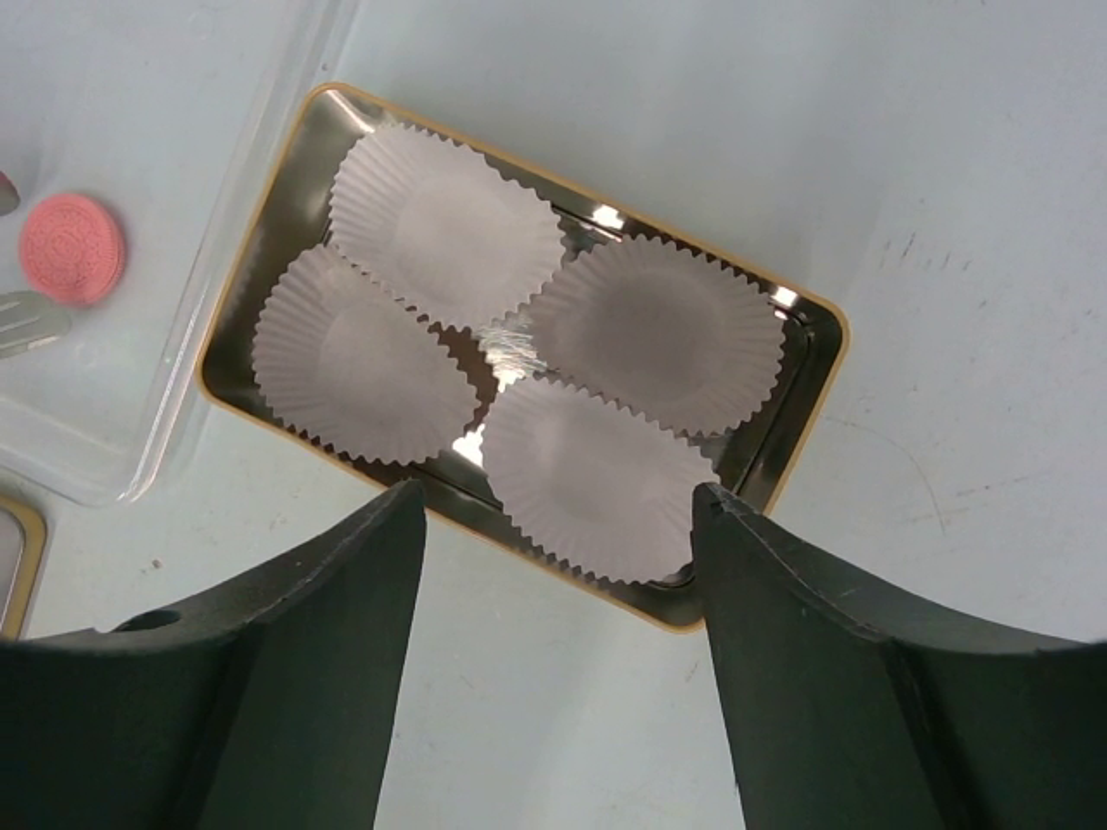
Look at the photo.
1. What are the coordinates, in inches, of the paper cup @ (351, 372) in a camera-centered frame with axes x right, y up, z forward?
(-3.0, 0.7, 9.8)
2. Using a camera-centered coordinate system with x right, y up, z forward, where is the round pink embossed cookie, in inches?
(-8.1, 2.9, 11.0)
